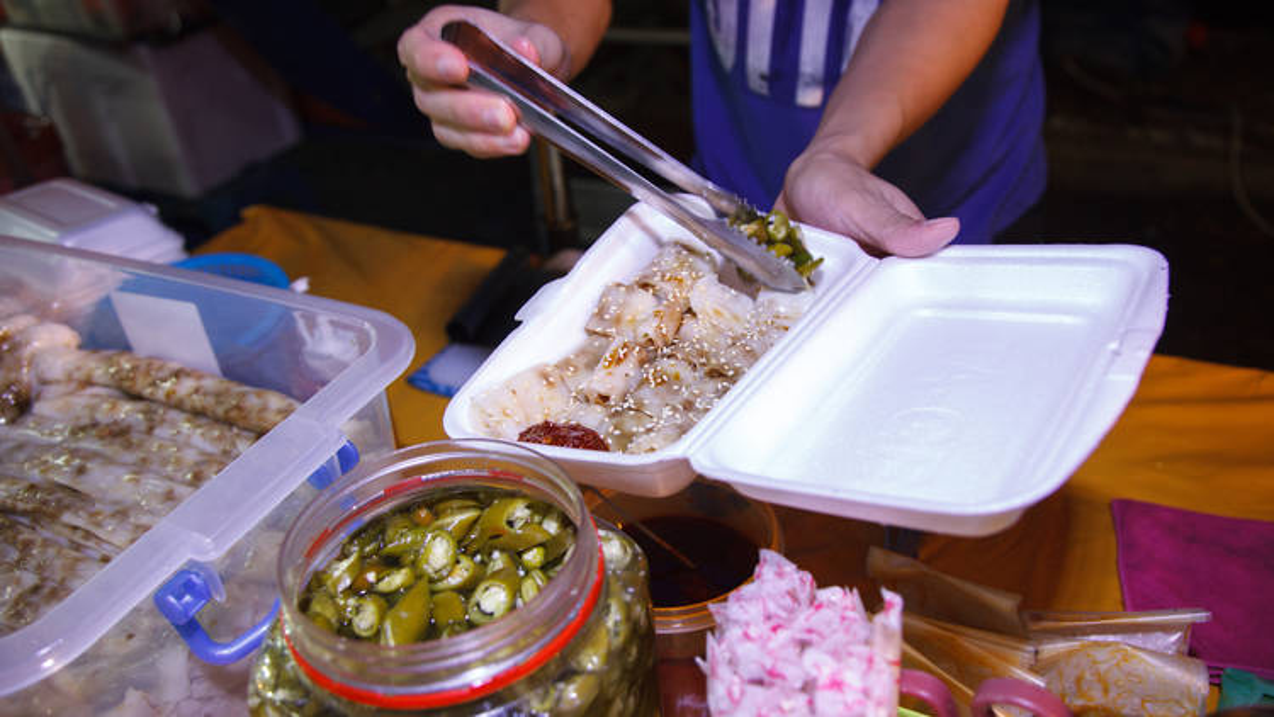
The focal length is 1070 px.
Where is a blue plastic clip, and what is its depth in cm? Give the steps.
Position in the image: (192, 631)
Edge pixels: (160, 587), (252, 651)
Span in pixels = sqrt((252 - 160)^2 + (651 - 587)^2) = 112 px
Actual span: about 4.0 cm
Depth = focal length * actual span / span in pixels = 1070 * 4.0 / 112 = 38.2 cm
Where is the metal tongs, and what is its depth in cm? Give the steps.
Position in the image: (629, 143)
Edge pixels: (445, 28), (806, 286)
Span in pixels = sqrt((806 - 445)^2 + (286 - 28)^2) = 444 px
Actual span: about 21.1 cm
Depth = focal length * actual span / span in pixels = 1070 * 21.1 / 444 = 50.8 cm
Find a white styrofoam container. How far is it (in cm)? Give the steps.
Position in the image: (887, 378)
Edge pixels: (454, 398), (1142, 367)
Span in pixels = sqrt((1142 - 454)^2 + (398 - 367)^2) = 689 px
Actual span: about 28.1 cm
Depth = focal length * actual span / span in pixels = 1070 * 28.1 / 689 = 43.6 cm
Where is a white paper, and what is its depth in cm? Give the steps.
Position in the image: (165, 330)
Edge pixels: (111, 296), (219, 366)
Span in pixels = sqrt((219 - 111)^2 + (366 - 296)^2) = 129 px
Actual span: about 6.9 cm
Depth = focal length * actual span / span in pixels = 1070 * 6.9 / 129 = 57.2 cm
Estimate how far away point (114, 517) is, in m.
0.46
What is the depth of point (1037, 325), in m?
0.46
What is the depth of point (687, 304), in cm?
52.0
